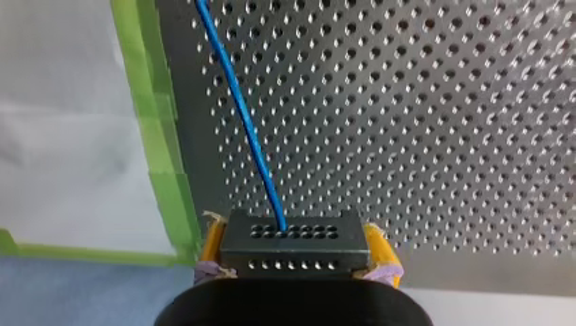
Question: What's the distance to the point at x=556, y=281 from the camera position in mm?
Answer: 442 mm

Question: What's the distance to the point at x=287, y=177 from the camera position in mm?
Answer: 422 mm

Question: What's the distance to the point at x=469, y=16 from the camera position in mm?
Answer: 312 mm

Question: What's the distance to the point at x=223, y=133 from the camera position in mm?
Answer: 406 mm

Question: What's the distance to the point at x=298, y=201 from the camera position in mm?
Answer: 438 mm

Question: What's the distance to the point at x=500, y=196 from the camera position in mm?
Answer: 399 mm

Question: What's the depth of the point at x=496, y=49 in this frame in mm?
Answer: 322 mm

